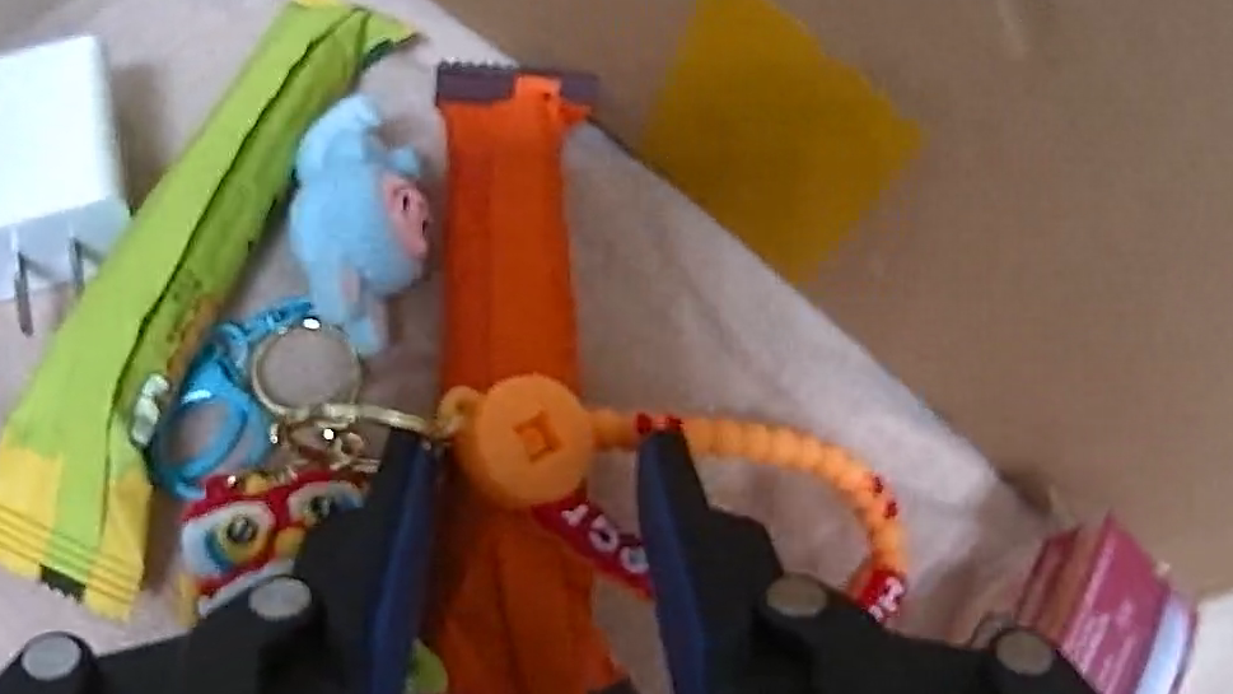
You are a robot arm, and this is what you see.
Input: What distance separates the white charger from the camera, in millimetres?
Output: 136mm
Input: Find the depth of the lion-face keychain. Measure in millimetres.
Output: 117mm
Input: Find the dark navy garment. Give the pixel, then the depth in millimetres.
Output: not in view
